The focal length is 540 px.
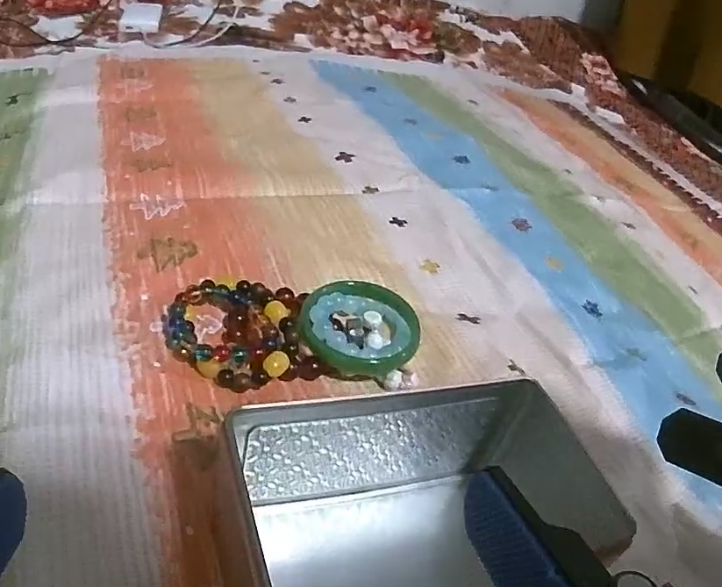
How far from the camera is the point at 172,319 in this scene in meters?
0.291

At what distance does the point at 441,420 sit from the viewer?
227 mm

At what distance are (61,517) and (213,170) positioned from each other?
335 mm

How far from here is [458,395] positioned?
0.724ft

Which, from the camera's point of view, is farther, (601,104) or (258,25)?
(601,104)

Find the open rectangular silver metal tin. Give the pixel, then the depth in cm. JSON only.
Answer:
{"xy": [377, 474], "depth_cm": 23.4}

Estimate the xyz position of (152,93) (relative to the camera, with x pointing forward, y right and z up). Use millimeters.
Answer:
(570, -235, 240)

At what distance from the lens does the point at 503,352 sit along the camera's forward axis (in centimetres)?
34.8

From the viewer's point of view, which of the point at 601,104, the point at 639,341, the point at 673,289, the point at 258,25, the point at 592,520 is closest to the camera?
the point at 592,520

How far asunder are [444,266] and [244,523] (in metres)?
0.300

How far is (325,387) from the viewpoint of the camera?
295mm

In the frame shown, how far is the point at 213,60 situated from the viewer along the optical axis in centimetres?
70.2

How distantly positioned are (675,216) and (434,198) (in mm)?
440

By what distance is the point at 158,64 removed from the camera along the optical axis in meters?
0.652

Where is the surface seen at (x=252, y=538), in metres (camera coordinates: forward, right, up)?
(0.139, -0.029, -0.069)

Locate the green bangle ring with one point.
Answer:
(360,329)

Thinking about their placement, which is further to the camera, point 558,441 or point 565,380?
point 565,380

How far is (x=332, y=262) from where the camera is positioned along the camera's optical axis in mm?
382
